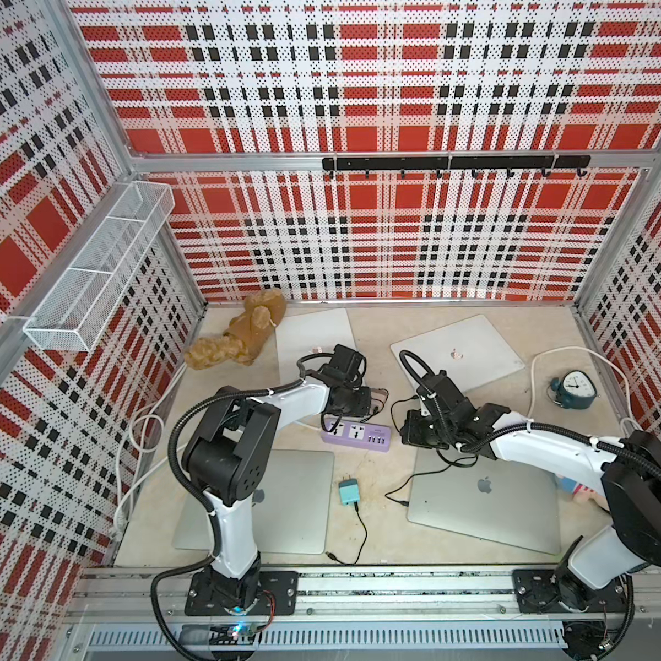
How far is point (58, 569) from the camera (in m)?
0.718
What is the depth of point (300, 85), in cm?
80.6
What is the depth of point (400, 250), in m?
1.159
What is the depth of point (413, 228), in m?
1.092
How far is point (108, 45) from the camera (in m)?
0.755
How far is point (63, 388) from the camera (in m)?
0.742
